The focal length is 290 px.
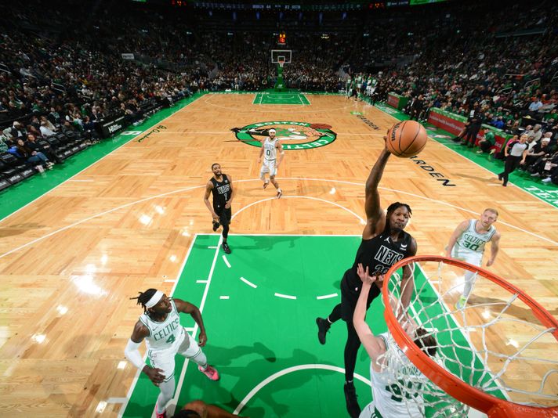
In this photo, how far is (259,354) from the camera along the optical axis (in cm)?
405

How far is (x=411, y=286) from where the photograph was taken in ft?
9.62

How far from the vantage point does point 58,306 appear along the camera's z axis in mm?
4775

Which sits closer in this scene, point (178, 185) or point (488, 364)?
point (488, 364)

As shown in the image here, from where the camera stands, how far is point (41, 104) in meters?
13.8

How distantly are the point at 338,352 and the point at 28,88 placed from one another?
756 inches

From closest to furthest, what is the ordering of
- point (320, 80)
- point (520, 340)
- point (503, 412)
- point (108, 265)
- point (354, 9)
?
point (503, 412) < point (520, 340) < point (108, 265) < point (320, 80) < point (354, 9)

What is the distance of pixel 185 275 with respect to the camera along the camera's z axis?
213 inches

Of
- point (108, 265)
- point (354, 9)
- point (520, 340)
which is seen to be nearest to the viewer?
point (520, 340)

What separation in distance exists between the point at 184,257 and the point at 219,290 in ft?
4.13

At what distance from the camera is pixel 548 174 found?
9.78 m

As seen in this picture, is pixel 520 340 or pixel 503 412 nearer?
pixel 503 412

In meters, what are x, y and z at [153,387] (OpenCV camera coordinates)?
(-1.61, 2.30, 3.66)

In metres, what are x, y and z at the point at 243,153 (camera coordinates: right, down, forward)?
(-1.48, -2.31, 11.80)

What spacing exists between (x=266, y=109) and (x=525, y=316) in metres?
18.5

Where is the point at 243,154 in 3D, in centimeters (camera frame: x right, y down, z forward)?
(-146, -222, 1164)

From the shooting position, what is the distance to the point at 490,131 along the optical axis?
12.1 m

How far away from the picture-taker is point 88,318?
456 cm

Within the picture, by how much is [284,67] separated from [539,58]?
25308 millimetres

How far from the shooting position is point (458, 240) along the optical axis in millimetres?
4564

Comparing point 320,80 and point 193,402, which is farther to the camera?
point 320,80

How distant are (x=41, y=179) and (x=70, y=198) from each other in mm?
2364

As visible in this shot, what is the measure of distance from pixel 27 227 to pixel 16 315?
3.21m
